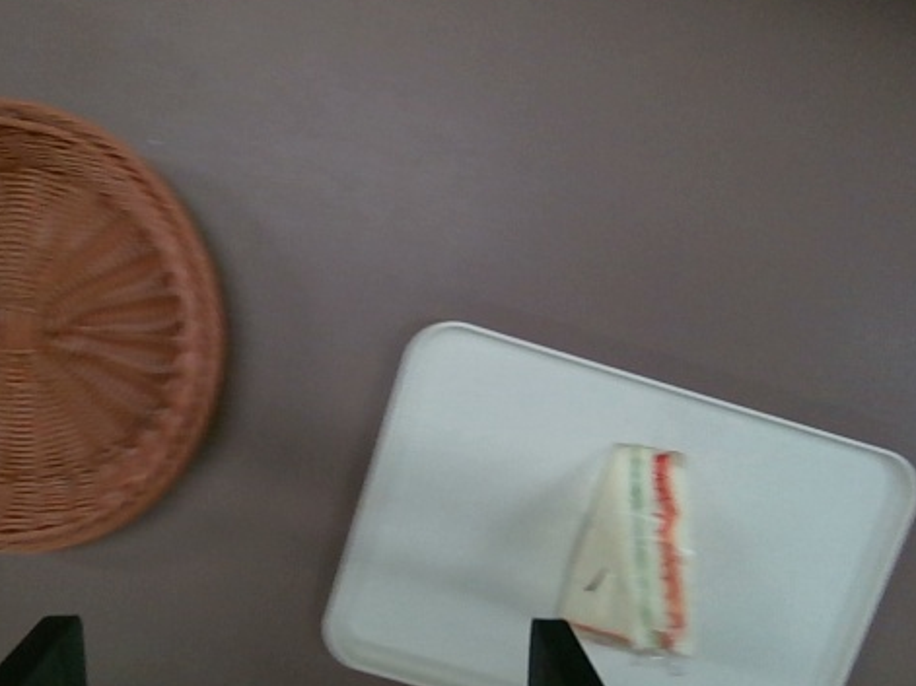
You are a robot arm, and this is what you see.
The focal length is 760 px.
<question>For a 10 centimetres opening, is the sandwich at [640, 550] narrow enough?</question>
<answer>Yes</answer>
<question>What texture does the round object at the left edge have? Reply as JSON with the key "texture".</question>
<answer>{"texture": "woven"}</answer>
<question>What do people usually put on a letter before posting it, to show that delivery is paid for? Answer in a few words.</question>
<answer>A postage stamp</answer>
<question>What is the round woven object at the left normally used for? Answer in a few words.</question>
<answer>Holding or carrying things</answer>
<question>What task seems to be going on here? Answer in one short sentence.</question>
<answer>A gripper seems to be about to pick up or has just put down a wedge-shaped item.</answer>
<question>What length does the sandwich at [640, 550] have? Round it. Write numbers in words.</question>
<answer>Fifteen centimetres</answer>
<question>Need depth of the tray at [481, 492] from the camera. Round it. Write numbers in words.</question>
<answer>Fifty-four centimetres</answer>
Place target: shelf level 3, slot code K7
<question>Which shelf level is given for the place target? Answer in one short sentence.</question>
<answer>The place target is on shelf level 3.</answer>
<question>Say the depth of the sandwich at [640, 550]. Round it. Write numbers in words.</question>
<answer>Fifty-four centimetres</answer>
